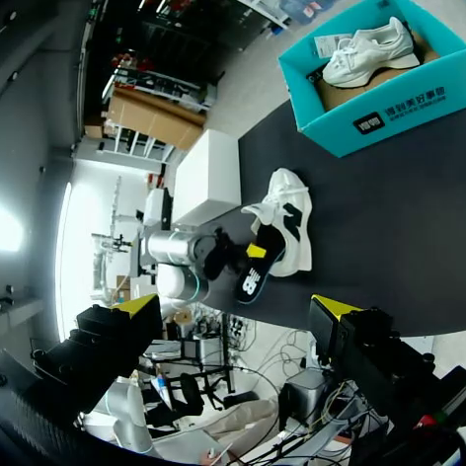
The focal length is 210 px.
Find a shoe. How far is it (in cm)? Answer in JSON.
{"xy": [284, 209], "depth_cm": 49.2}
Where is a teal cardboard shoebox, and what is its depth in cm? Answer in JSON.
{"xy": [346, 120], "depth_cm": 31.1}
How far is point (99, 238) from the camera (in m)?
1.54
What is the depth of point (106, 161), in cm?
420.2
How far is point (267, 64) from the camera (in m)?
1.99
